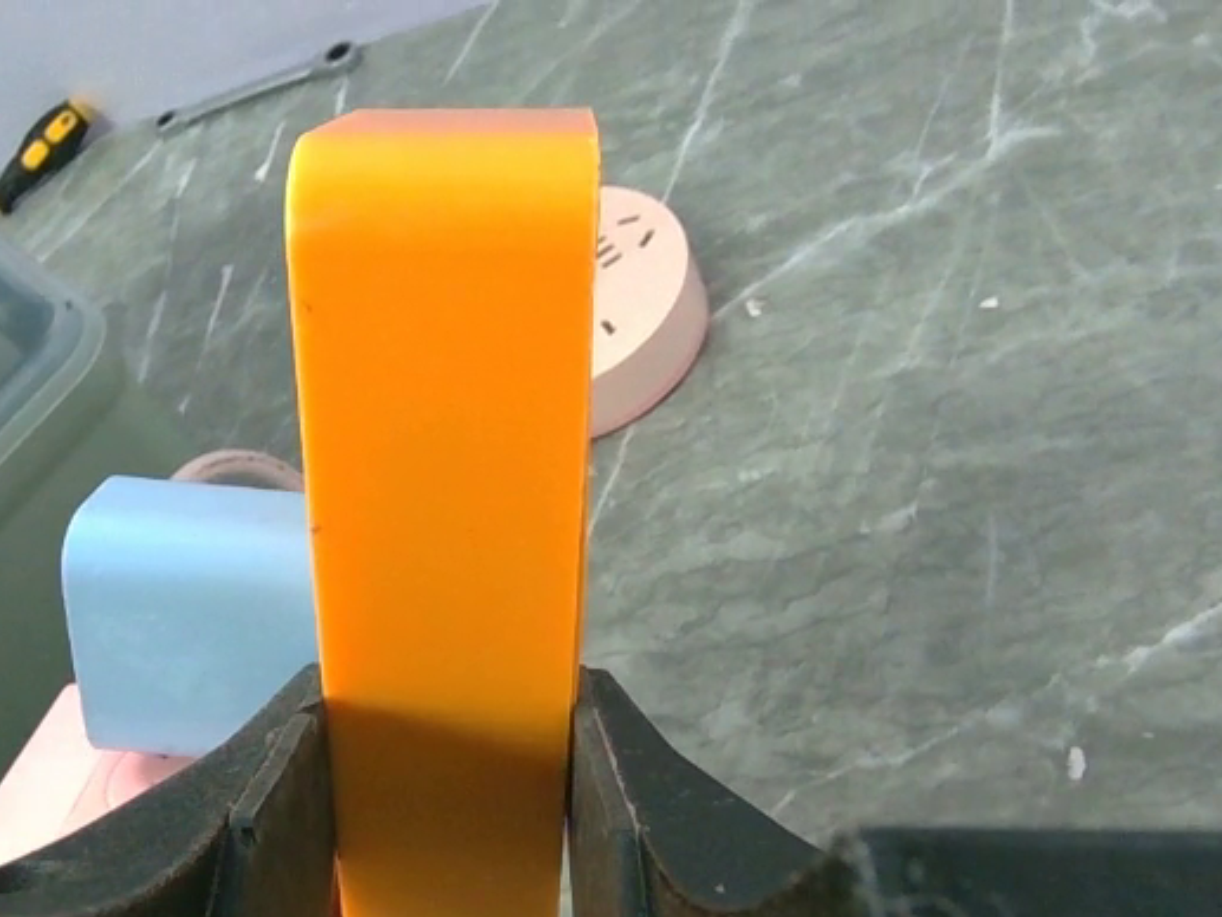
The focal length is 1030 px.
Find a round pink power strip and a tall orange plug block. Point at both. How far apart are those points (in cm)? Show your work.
Round pink power strip: pixel (648, 277), depth ≈ 35.3 cm
Tall orange plug block: pixel (438, 194), depth ≈ 9.6 cm
Gap across the image ≈ 8.5 cm
Depth gap = 35.3 - 9.6 = 25.7 cm
Total distance = sqrt(gap across the image^2 + depth gap^2) = sqrt(8.5^2 + 25.7^2) = 27.1 cm
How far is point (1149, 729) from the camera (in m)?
0.248
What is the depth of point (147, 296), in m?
0.528
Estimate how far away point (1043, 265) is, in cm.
32.7
